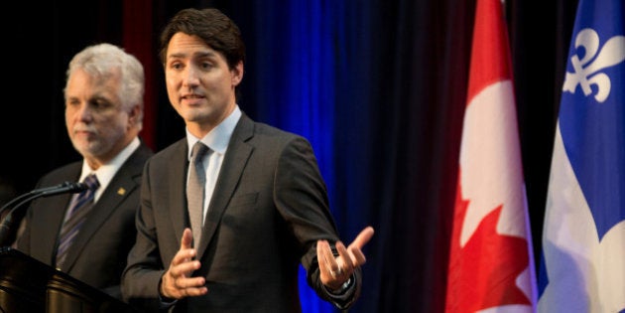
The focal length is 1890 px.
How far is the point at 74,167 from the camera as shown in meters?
8.53

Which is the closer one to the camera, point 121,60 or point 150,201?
point 150,201

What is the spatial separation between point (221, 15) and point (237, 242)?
0.94 meters

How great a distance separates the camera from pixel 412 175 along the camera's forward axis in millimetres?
8451

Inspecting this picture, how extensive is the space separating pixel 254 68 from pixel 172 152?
109 inches

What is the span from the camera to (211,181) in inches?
252

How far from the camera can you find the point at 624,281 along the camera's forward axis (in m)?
6.35

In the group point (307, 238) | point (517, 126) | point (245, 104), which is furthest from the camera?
point (245, 104)

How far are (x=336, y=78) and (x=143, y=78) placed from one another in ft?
3.29

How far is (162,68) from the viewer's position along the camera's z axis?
1040 centimetres

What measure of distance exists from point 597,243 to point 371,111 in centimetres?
224

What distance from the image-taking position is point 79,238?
765 centimetres

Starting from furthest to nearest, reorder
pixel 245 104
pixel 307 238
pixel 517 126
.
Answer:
1. pixel 245 104
2. pixel 517 126
3. pixel 307 238

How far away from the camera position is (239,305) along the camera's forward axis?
6.03 meters

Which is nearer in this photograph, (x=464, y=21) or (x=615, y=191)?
(x=615, y=191)

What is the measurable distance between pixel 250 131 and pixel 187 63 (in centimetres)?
32

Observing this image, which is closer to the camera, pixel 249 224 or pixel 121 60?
pixel 249 224

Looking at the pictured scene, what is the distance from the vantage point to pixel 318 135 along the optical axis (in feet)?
29.6

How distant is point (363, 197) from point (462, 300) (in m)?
1.62

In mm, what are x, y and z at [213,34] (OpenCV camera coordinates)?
(-338, -418, 6482)

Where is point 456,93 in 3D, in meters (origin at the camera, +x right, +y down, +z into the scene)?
(0.64, -0.27, 8.33)

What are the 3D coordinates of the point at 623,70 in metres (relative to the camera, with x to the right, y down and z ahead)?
(1.09, -0.30, 6.62)

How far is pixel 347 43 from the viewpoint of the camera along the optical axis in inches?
351
